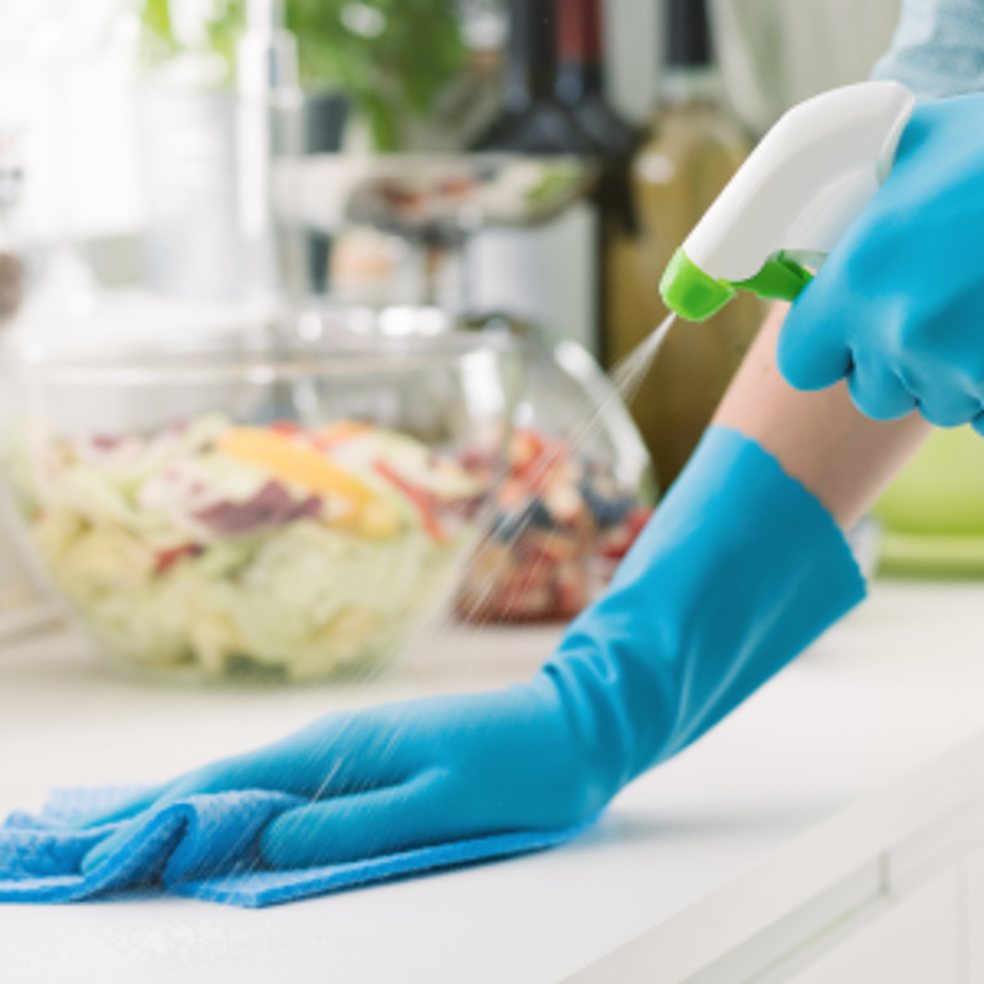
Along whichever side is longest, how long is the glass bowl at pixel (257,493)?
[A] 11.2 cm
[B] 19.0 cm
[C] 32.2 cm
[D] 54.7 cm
B
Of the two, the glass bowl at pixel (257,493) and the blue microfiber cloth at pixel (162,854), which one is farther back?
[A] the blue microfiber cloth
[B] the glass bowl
B
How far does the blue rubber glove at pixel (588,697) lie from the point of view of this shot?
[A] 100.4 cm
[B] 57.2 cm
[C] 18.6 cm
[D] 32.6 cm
A
